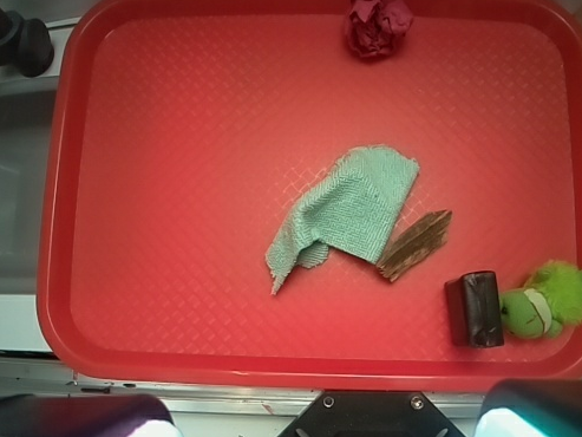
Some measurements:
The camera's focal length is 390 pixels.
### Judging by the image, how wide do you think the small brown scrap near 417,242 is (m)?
0.026

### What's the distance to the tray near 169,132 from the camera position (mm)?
304

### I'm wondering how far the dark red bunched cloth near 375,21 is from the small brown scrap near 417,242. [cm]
17.5

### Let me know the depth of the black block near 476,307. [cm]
25.4

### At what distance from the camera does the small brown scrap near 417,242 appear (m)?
0.286

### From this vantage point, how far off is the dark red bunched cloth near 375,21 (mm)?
292

